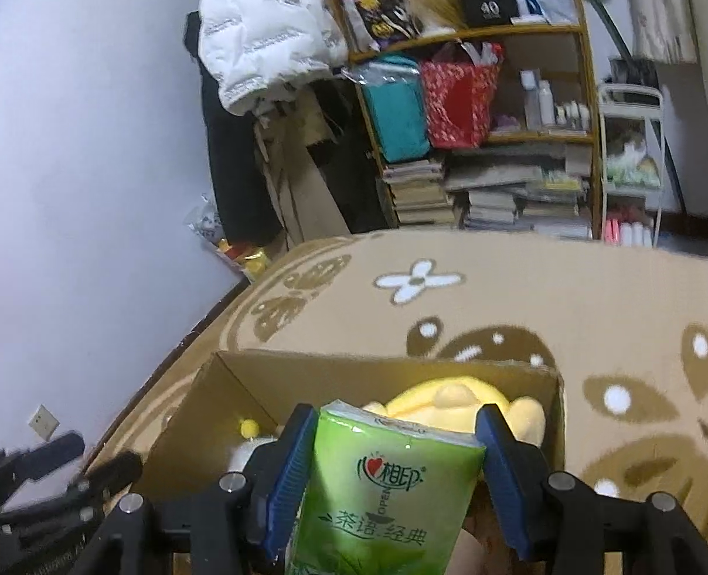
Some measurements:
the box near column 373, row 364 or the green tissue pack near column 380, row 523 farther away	the box
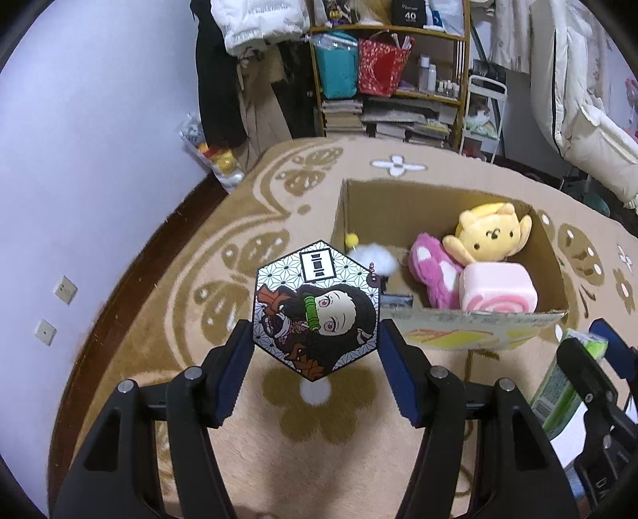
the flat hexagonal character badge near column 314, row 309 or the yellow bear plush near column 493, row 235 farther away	the yellow bear plush
